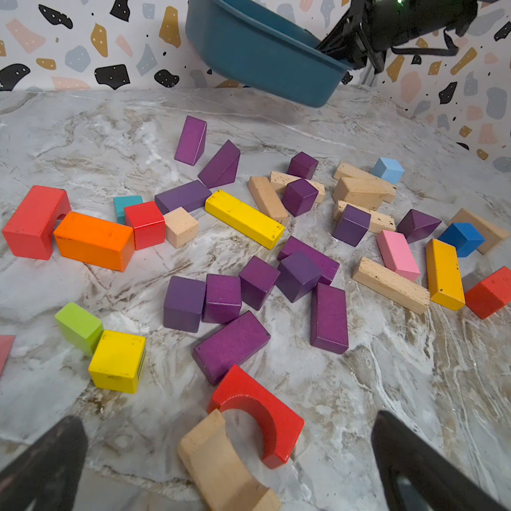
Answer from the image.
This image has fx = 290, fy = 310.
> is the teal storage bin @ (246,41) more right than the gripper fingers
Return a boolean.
True
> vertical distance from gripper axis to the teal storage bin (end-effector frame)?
Up: 0.152 metres
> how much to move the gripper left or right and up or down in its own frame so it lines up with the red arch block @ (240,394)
Right: 0.007 metres, down: 0.064 metres
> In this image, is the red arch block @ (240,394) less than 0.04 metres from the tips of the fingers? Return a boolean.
False
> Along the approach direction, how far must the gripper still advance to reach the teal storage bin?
0.334 metres
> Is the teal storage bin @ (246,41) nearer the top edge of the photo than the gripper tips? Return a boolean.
True
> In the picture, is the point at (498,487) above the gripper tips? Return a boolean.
False
